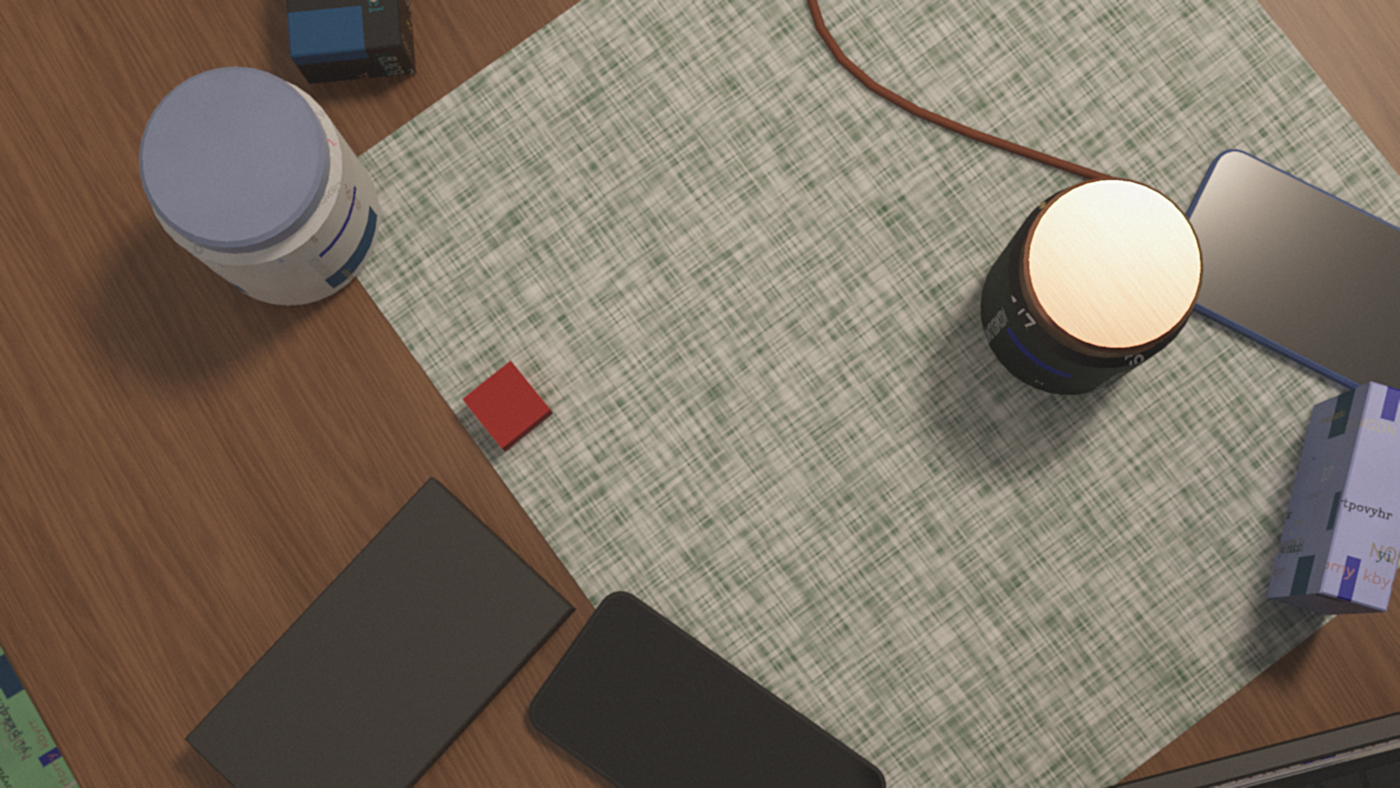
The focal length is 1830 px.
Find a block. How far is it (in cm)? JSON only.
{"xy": [507, 406], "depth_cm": 78.3}
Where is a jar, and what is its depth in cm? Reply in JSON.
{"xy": [259, 185], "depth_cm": 70.0}
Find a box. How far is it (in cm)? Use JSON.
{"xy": [1344, 507], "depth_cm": 71.9}
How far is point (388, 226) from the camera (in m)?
0.809
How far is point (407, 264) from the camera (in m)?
0.807
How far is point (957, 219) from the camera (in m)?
0.808
